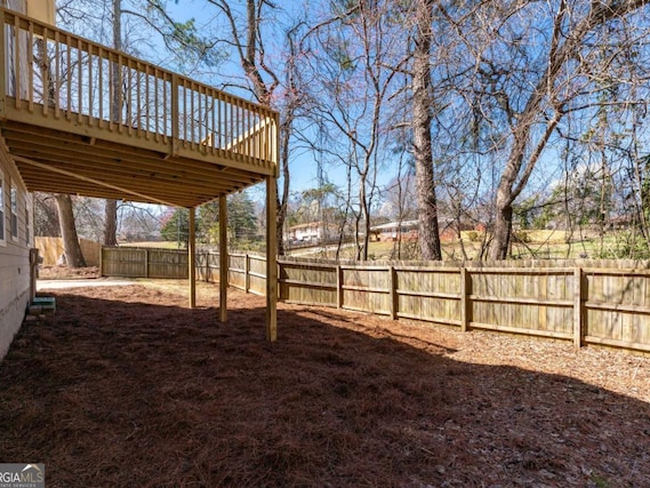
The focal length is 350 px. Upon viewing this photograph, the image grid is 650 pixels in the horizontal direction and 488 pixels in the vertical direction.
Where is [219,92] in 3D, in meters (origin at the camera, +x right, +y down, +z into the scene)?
(-1.32, -1.92, 4.47)

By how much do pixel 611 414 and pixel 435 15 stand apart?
702 cm

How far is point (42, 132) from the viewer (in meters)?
3.36

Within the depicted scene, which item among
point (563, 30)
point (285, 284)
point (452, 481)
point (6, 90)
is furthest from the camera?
point (285, 284)

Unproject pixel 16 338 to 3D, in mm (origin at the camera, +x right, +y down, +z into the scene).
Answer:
(-3988, 1230, 4689)

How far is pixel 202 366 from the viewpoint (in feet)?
13.2

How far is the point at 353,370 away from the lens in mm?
3969

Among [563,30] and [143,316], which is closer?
[563,30]

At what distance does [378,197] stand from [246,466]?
9101 mm

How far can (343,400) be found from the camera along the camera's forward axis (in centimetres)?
320

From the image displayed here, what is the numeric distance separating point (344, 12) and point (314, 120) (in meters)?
2.92

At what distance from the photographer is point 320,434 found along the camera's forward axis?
2.58 metres

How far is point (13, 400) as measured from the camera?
2950 millimetres

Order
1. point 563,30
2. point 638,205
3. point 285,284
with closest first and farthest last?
point 638,205
point 563,30
point 285,284

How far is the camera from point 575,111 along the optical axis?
5489 mm

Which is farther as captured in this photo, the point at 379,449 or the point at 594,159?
the point at 594,159

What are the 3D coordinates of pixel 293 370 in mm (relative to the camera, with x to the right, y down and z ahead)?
(-351, 1420, 3939)

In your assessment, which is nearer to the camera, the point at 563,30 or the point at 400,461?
the point at 400,461

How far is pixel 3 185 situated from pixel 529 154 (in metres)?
7.93

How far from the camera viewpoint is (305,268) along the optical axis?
28.3ft

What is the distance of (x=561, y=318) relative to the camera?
508 centimetres

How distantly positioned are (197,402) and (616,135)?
6110mm

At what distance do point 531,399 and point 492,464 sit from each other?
1.39m
